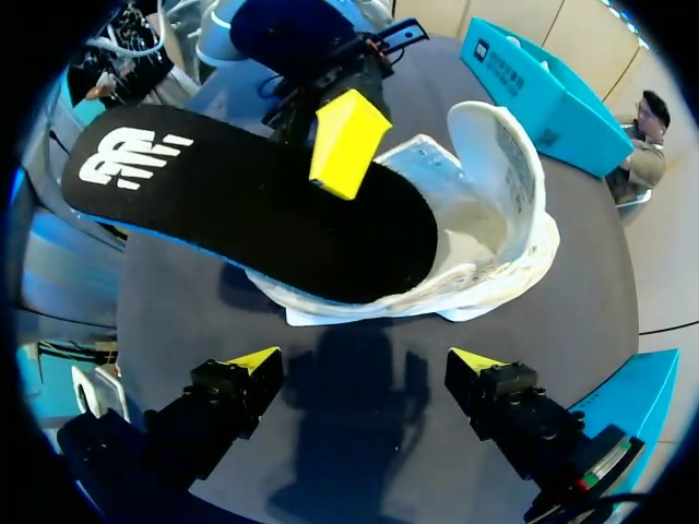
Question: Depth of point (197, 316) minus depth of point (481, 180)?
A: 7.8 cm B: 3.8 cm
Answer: A

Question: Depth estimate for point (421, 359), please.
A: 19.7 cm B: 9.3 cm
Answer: A

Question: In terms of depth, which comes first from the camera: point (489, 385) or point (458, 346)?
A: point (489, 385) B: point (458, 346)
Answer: A

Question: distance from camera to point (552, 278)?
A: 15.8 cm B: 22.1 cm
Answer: B

